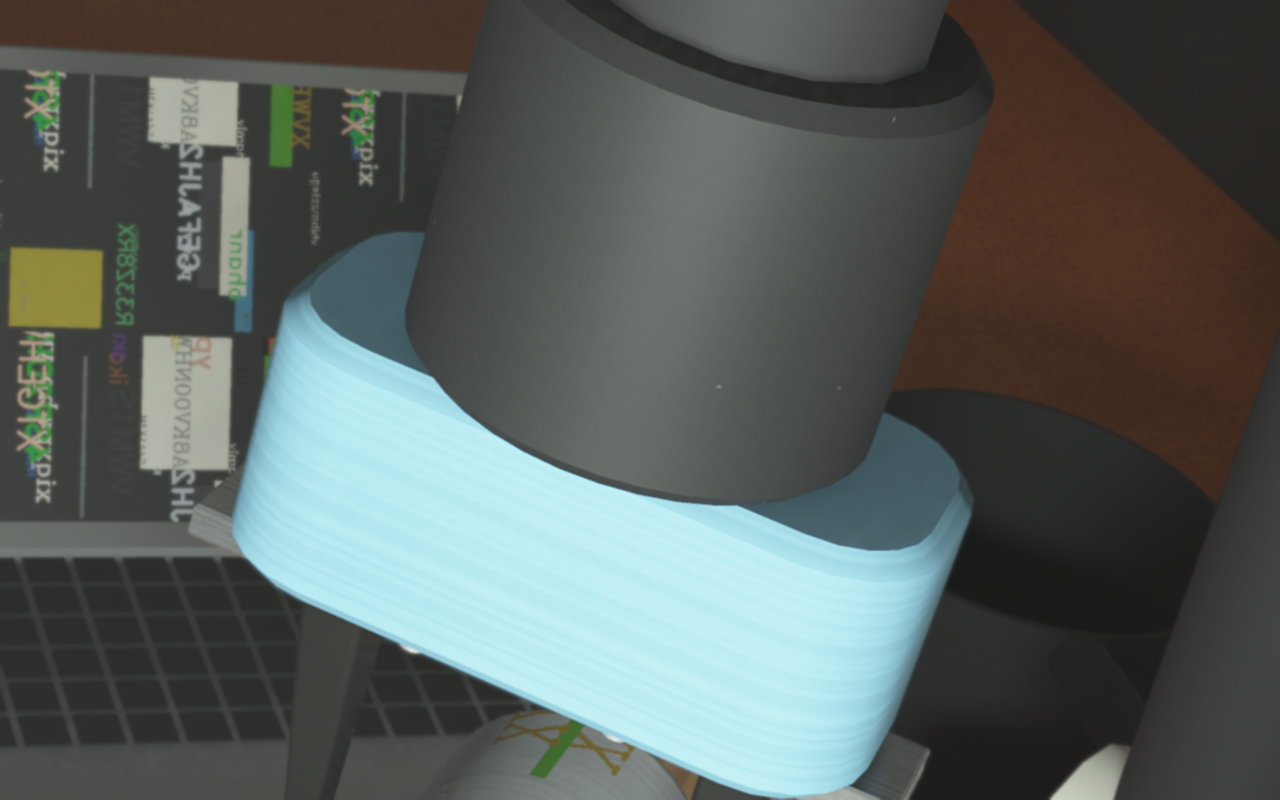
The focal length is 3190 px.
1. Looking at this photo, is the point at [472, 725] or the point at [687, 782] farther from where the picture was taken?
The point at [472, 725]
2. Estimate how far from the lens the point at [663, 258] is.
42.8cm
3. Between the point at [684, 145] and the point at [380, 659], what's closest to the camera?
The point at [684, 145]
4. Can you tell if the point at [1, 173] is more than 200cm away from the camera? (Y/N)
N
5. Distance from camera to the point at [270, 111]: does it exceed 200cm? (Y/N)
N
6. How far from the point at [663, 258] is the point at [684, 145]?
1.7cm
